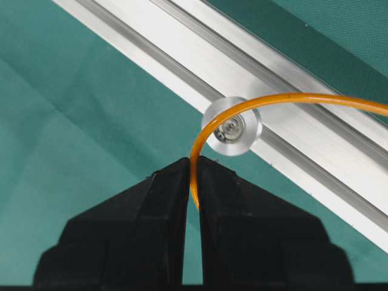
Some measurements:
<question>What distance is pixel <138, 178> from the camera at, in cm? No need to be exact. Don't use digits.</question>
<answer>Thirty-two centimetres</answer>
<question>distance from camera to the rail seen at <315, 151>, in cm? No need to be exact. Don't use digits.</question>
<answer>Twenty-three centimetres</answer>
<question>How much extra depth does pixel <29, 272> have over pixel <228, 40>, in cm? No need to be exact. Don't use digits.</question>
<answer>Fifteen centimetres</answer>
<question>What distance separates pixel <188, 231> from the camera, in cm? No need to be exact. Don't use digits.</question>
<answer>Thirty-one centimetres</answer>
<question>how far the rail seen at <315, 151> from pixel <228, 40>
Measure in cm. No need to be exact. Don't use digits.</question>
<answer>Nine centimetres</answer>
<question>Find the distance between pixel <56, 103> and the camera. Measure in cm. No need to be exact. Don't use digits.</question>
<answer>Thirty-three centimetres</answer>
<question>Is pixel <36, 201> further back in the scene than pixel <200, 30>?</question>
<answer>Yes</answer>
